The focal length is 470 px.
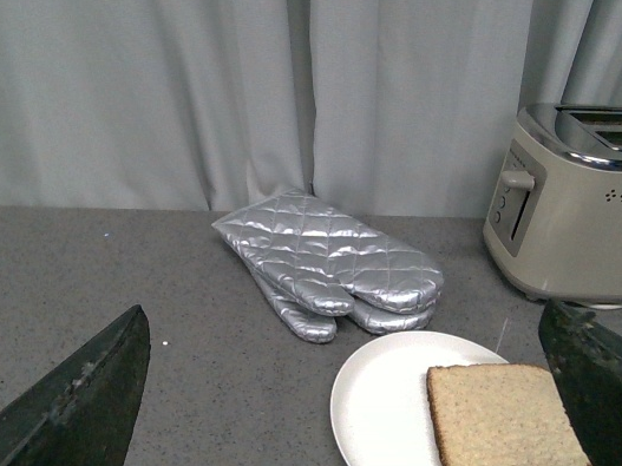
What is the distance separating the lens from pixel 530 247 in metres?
0.513

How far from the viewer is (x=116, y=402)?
0.266 feet

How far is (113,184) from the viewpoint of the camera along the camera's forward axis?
0.660 metres

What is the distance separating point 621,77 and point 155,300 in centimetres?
64.4

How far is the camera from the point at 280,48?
550 millimetres

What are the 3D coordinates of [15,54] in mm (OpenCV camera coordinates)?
(-360, -218, 556)

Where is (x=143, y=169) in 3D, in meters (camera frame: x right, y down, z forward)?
(-0.234, -0.089, 0.647)

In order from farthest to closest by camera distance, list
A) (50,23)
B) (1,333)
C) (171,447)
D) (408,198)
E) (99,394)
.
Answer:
(408,198) → (50,23) → (1,333) → (171,447) → (99,394)

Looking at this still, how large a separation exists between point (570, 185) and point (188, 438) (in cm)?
41.5

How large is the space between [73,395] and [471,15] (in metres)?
0.584

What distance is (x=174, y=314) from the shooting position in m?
0.500

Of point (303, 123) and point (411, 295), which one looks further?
point (303, 123)

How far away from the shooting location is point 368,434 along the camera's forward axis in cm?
39.3

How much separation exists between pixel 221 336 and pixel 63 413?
1.382ft

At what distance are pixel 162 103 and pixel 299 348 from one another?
1.160ft

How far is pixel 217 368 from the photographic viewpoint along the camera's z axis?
44.2 centimetres

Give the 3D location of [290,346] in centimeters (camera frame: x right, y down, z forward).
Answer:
(-2.0, 11.3, 47.3)

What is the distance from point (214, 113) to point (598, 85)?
1.596ft

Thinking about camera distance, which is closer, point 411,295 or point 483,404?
point 483,404

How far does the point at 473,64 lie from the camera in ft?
1.860

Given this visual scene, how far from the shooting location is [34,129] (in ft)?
2.002

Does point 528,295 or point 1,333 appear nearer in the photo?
point 1,333

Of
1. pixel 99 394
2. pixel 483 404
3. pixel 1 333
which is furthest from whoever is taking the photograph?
pixel 1 333
